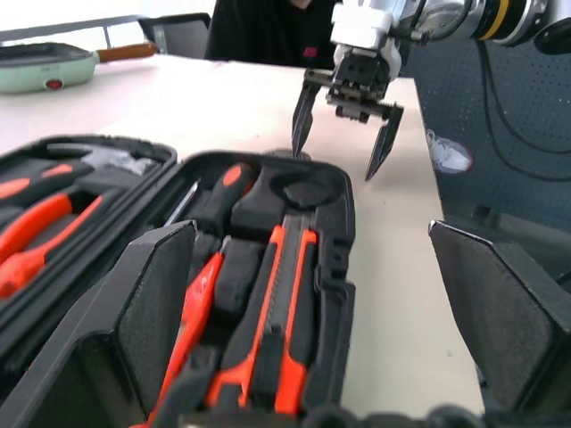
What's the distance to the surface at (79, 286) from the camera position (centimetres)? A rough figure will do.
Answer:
18 cm
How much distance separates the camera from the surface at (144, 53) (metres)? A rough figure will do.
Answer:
0.73 m
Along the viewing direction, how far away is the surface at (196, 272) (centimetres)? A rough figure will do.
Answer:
20 cm
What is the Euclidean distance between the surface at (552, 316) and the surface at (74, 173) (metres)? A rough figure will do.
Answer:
0.30 m
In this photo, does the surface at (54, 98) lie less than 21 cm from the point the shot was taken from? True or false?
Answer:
false
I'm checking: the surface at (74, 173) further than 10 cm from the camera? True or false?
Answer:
true
